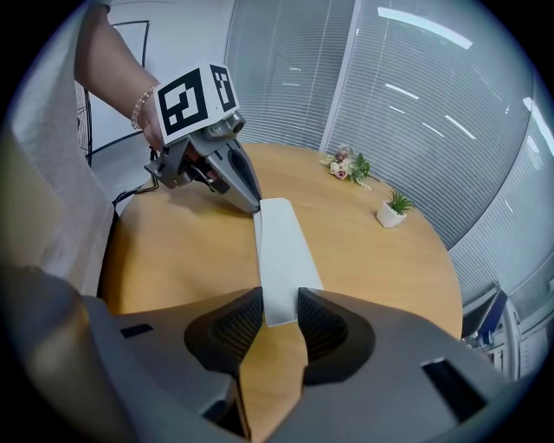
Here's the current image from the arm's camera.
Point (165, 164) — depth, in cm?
approximately 12.9 cm
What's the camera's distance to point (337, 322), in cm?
approximately 5.5 cm
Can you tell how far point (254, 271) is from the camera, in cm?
approximately 15.5 cm
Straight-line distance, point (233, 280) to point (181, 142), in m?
approximately 0.163 m
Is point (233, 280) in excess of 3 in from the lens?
yes
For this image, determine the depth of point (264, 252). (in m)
approximately 0.145 m
